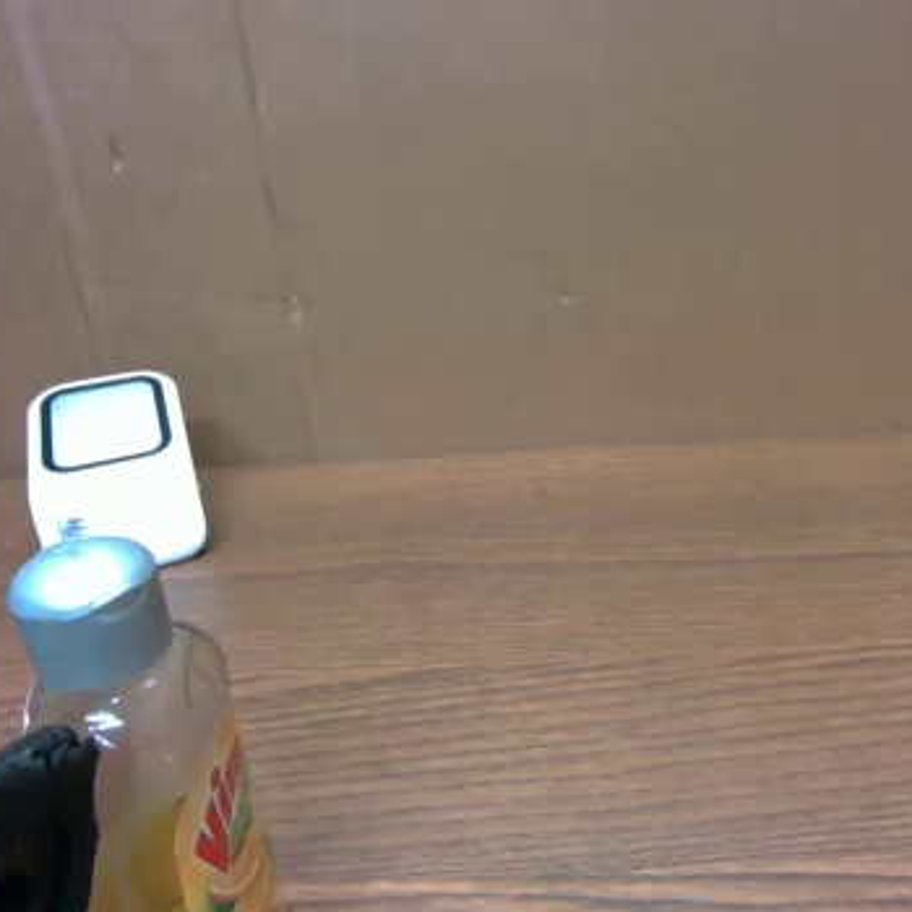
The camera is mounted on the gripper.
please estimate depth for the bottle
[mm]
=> 189 mm
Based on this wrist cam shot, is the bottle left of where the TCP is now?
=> yes
